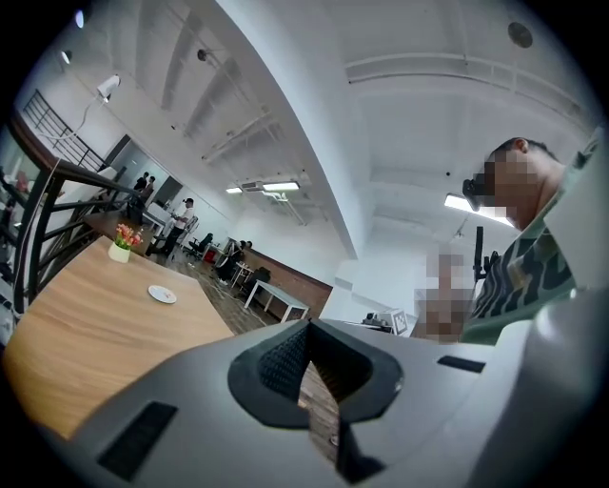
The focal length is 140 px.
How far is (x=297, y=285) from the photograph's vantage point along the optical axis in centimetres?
366.3

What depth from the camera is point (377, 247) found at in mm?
3012

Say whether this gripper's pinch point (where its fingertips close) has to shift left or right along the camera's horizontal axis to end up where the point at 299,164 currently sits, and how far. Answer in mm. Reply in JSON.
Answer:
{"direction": "left", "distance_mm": 184}

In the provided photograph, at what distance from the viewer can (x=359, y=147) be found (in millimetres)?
1729

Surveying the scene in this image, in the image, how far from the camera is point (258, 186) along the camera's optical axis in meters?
3.548

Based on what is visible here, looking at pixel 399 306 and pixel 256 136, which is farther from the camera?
pixel 256 136

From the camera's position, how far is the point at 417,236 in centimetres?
265.8

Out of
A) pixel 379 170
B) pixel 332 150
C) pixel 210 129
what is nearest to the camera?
pixel 332 150

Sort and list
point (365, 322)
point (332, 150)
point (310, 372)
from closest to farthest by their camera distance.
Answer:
point (365, 322) < point (332, 150) < point (310, 372)

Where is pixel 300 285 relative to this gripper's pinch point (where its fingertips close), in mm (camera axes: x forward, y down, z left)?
(3513, 940, 182)

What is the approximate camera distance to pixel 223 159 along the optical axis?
13.467ft

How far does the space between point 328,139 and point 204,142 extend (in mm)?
5084

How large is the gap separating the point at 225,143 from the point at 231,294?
4.206m

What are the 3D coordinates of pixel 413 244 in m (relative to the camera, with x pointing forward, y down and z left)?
(2.637, -0.053, -2.251)

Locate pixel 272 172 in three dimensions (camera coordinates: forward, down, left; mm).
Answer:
(3707, -2075, 963)

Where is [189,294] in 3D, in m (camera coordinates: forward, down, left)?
(0.741, 0.306, 0.745)

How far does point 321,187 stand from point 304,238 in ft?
8.785

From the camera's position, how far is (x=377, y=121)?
1526mm

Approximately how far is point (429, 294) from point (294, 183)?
343.1 cm

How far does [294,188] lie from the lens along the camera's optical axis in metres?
2.972

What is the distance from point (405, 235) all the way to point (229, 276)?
5210 millimetres

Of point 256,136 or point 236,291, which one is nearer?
point 256,136

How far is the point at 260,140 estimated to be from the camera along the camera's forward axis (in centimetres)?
279.4

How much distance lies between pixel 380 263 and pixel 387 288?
542 mm

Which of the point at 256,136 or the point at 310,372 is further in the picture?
the point at 256,136

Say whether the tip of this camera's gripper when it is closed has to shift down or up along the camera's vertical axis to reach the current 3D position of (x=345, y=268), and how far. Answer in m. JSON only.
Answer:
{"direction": "down", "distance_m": 0.399}

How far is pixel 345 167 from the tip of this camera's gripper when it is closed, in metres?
1.862
